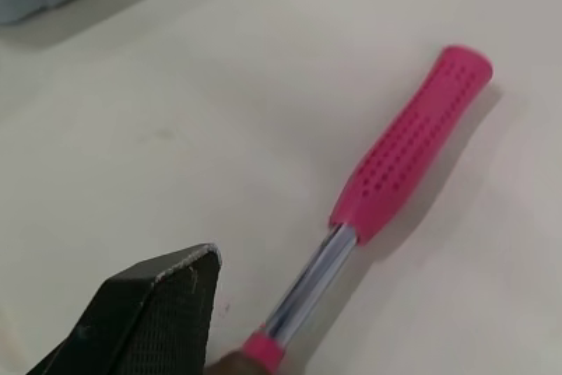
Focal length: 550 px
Could the gripper sweep through the whole right half of the photo and hit the pink handle? Answer: yes
To drop the pink handle out of the shot soonest, which way should the camera pan, left or right? Answer: left
